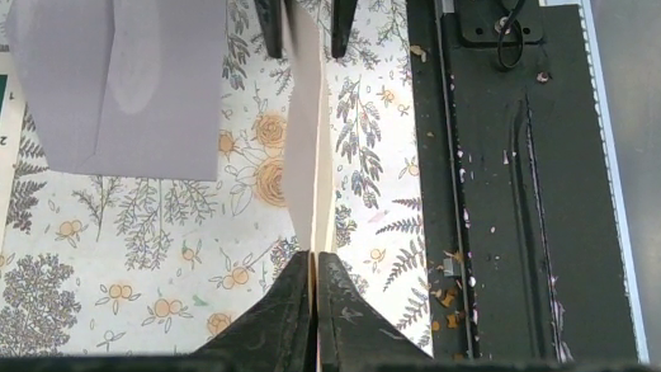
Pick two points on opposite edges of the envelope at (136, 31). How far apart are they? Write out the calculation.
Physical size ≈ 16.3 cm
Opposite edges: (8, 24), (223, 36)
Size in the image = √((223 - 8)² + (36 - 24)²) = 215 px
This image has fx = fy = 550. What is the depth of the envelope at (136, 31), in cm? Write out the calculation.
Depth = focal length · physical size / size in the image = 550 · 16.3 / 215 = 41.7 cm
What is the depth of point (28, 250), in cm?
40.1
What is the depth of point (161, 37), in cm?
41.1
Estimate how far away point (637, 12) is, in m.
0.469
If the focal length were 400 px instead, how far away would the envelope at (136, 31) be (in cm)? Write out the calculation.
Depth = focal length · physical size / size in the image = 400 · 16.3 / 215 = 30.3 cm
